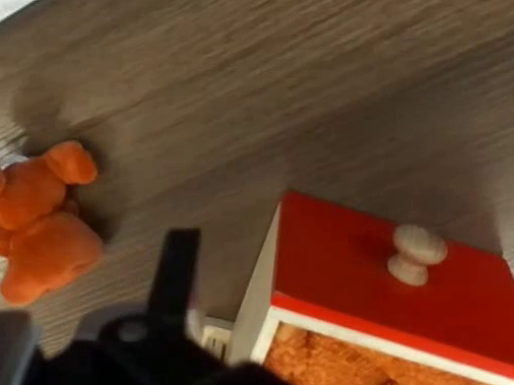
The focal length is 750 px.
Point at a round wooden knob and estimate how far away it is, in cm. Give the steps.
Pixel: (420, 248)
Edge pixels: (402, 280), (427, 229)
Size in the image = sqrt((427 - 402)**2 + (280 - 229)**2) = 57 px
Real size ~ 2.4 cm
Depth = focal length * real size / size in the image = 750 * 2.4 / 57 = 31.6 cm
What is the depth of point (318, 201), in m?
0.357
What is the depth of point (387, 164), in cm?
34.6
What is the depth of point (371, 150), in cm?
34.4
